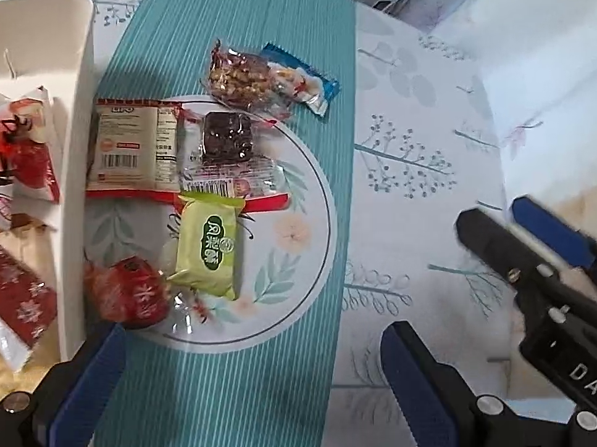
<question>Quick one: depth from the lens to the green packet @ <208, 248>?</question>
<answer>25.9 centimeters</answer>
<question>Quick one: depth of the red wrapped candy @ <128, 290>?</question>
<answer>22.5 centimeters</answer>
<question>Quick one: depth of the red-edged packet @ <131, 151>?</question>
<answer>26.7 centimeters</answer>
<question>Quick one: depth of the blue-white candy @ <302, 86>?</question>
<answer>31.2 centimeters</answer>
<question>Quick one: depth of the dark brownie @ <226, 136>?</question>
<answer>28.6 centimeters</answer>
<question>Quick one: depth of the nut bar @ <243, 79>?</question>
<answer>29.0 centimeters</answer>
